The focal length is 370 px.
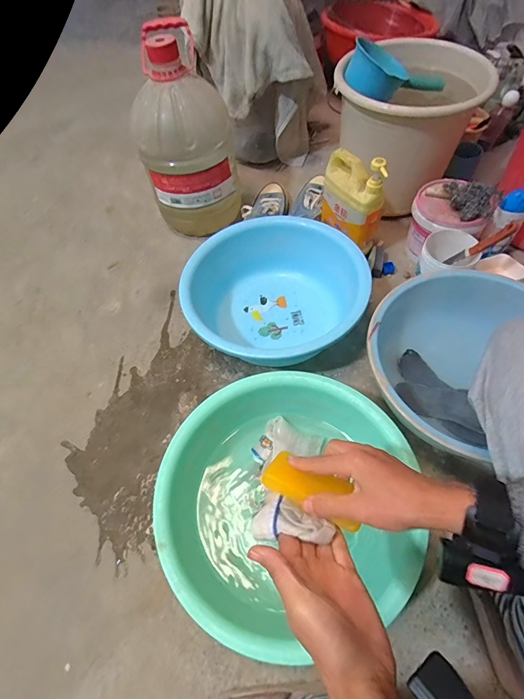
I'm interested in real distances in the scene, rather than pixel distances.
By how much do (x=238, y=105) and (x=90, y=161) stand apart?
59.1 cm

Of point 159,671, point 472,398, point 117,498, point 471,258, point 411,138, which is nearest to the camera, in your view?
point 472,398

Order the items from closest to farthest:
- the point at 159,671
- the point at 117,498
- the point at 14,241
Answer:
1. the point at 159,671
2. the point at 117,498
3. the point at 14,241

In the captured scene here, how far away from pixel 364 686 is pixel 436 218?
0.786 metres

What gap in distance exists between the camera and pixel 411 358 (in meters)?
0.724

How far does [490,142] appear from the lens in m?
1.095

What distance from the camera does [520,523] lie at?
0.266 metres

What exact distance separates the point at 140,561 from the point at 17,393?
0.417 meters

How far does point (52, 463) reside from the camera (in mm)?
684

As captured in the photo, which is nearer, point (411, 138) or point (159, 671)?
point (159, 671)

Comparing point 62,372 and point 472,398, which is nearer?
point 472,398

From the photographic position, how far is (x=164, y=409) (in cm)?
72.6

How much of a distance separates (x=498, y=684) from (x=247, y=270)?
79.0 centimetres

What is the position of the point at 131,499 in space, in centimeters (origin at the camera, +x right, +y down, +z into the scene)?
(-22.7, 26.2, 64.2)

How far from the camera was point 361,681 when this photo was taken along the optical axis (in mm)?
239

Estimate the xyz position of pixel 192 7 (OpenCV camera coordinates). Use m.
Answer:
(-0.164, -0.810, 0.871)

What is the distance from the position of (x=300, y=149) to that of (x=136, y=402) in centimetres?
92.5

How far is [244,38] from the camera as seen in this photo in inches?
33.75

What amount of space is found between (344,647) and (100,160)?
1438mm

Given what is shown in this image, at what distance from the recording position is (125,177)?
1.176 metres

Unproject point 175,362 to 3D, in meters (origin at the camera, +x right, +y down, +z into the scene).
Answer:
(-0.185, 0.028, 0.785)

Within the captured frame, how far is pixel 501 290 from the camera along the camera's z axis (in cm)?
67.3

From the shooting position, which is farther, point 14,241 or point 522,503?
point 14,241
